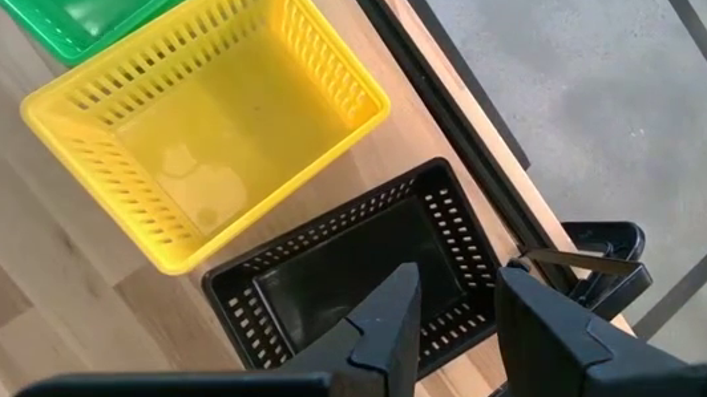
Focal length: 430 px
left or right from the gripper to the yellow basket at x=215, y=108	Left
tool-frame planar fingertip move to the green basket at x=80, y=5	24.2 cm left, then 8.2 cm up
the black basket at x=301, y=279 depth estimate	30.4 cm
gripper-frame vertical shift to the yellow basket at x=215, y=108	1.6 cm up
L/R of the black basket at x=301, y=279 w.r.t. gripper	Left
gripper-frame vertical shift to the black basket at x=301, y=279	9.9 cm down
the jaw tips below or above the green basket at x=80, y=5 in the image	Below
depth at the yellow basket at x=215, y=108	29.4 cm
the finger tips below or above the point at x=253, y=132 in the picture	Below
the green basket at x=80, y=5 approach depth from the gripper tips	22.4 cm
